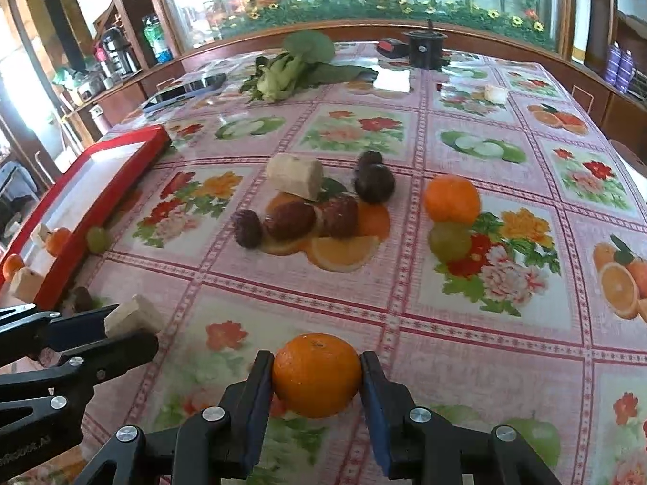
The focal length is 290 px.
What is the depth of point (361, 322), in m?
0.148
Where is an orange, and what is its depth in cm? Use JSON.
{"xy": [318, 374], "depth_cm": 10.0}
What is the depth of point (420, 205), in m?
0.185
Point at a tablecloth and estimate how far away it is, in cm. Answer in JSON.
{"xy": [482, 309], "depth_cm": 13.8}
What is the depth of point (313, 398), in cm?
10.0
